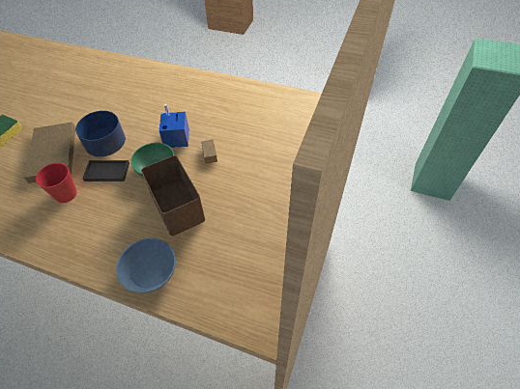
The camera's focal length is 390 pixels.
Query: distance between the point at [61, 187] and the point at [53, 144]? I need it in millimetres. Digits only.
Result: 217
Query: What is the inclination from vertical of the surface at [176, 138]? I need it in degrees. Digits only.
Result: 0
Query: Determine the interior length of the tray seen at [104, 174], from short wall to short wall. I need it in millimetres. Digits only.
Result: 103
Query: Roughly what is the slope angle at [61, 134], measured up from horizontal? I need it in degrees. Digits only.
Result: 0
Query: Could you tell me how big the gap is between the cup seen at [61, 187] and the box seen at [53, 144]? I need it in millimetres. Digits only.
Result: 29
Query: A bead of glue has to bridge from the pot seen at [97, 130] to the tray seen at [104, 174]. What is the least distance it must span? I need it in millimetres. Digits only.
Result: 23
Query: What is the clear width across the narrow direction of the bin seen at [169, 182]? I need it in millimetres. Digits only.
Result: 90
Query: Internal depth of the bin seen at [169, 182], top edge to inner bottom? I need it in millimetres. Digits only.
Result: 94
